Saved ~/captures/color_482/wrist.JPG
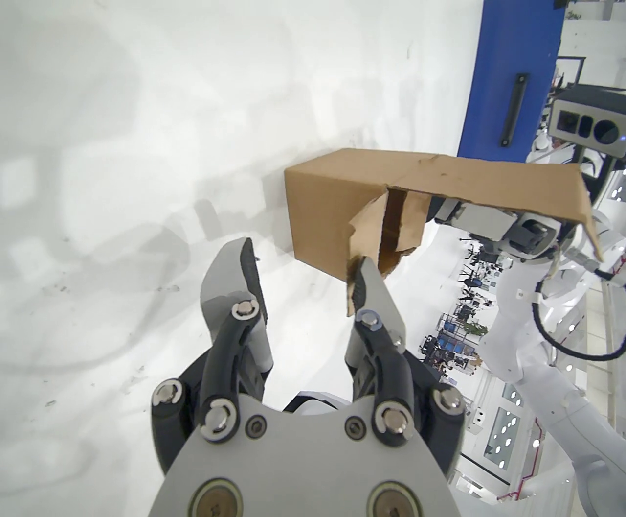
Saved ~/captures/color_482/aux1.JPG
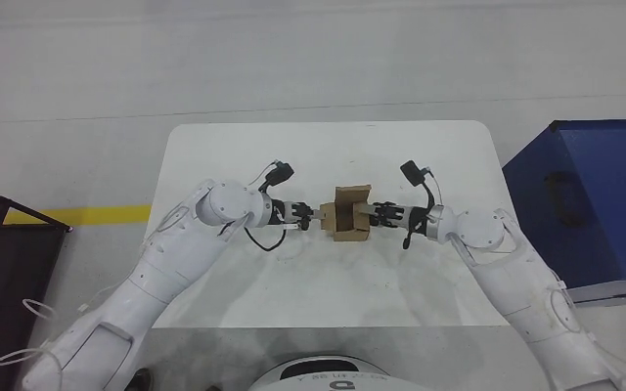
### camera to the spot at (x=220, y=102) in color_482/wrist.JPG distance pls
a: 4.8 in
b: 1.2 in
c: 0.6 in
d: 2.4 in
a

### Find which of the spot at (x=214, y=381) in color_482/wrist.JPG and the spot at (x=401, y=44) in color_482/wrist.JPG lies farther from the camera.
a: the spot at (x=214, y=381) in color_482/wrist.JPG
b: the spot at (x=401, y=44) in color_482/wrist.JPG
b

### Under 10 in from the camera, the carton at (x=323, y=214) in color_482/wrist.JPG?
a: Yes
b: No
a

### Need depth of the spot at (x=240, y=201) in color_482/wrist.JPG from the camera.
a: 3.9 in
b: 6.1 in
b

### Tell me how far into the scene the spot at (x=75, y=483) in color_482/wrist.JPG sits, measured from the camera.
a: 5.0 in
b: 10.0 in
a

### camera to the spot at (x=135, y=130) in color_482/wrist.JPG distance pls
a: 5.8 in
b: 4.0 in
b

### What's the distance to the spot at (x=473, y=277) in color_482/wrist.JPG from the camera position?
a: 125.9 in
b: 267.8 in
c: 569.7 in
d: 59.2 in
b

